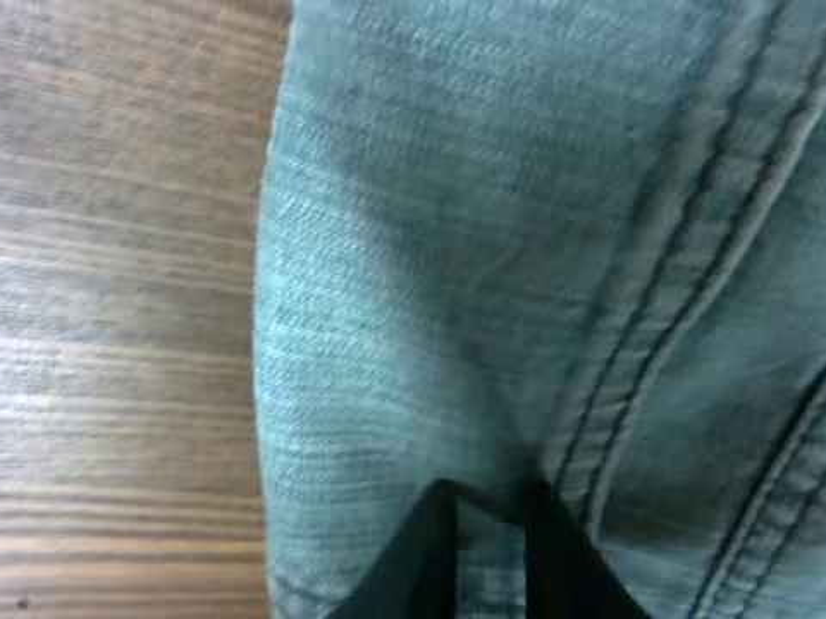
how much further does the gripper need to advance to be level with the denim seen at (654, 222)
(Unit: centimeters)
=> The denim seen at (654, 222) is 3.2 cm ahead.
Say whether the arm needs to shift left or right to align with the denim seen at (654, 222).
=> Going by the photo, right.
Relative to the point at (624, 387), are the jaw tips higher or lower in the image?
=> In the image, the jaw tips appear lower than the point at (624, 387).
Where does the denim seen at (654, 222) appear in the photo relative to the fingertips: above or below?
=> In the photo, the denim seen at (654, 222) is above the fingertips.
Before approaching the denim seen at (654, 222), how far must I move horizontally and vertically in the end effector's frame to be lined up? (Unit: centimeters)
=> The gripper should go 3.1 cm to the right and 4.1 cm up.
